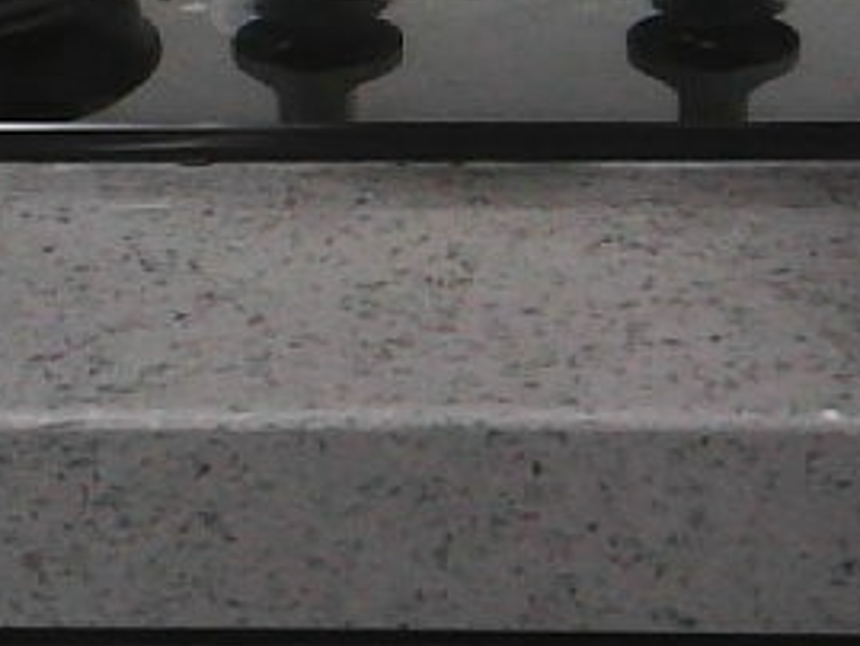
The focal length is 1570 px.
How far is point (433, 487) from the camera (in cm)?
23.7
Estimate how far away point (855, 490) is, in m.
0.236
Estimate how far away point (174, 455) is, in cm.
23.5
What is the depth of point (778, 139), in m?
0.310
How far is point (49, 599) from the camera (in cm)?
24.6
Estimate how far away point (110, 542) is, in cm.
24.1
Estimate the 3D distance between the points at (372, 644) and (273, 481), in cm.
6.3
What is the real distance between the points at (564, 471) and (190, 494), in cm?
5.6
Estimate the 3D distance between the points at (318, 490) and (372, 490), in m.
0.008
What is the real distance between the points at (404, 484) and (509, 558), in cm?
2.1
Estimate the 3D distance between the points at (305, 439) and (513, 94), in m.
0.635
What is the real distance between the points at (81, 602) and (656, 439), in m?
0.094
